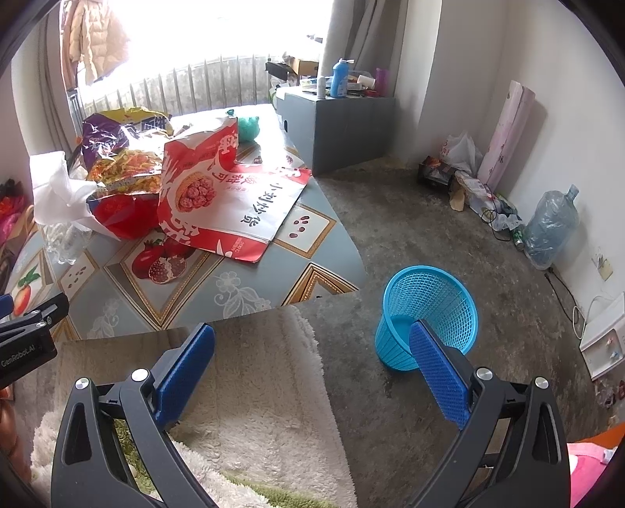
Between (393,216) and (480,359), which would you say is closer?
(480,359)

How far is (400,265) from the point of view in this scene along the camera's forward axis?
84.6 centimetres

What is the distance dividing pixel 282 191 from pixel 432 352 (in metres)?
0.25

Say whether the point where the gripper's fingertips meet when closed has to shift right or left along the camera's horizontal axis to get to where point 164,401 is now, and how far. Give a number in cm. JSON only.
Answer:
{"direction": "left", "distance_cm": 4.9}

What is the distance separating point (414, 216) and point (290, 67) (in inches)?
57.73

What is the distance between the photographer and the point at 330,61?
3.481 ft

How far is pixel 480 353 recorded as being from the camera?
618mm

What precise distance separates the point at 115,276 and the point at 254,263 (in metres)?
0.17

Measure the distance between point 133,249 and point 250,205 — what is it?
6.10 inches

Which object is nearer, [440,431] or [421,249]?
[440,431]

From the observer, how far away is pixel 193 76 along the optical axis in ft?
5.14

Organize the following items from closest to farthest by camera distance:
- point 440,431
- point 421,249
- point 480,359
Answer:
point 440,431 → point 480,359 → point 421,249

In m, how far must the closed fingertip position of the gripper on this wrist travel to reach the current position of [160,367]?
0.08

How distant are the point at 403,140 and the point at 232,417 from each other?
59.79 inches

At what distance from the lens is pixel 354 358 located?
2.069ft

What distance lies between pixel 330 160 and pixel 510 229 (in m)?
1.04

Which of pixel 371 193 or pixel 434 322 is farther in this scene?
pixel 371 193

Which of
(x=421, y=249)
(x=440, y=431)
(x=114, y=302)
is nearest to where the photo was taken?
(x=114, y=302)

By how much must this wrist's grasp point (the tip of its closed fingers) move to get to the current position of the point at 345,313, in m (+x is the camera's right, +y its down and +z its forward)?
(0.108, 0.132, 0.591)

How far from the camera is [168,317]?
0.597ft

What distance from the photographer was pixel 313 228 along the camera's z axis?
0.848ft

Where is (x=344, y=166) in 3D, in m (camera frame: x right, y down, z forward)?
(0.192, -0.508, 1.255)

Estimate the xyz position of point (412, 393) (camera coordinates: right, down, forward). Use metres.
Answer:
(0.290, 0.383, 0.558)

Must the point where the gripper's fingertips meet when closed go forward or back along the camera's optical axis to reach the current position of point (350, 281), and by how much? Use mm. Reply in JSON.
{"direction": "forward", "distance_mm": 92}

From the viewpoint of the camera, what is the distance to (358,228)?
3.143ft

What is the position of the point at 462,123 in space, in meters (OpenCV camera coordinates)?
(0.974, -0.862, 1.129)

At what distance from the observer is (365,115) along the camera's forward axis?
106.6 cm
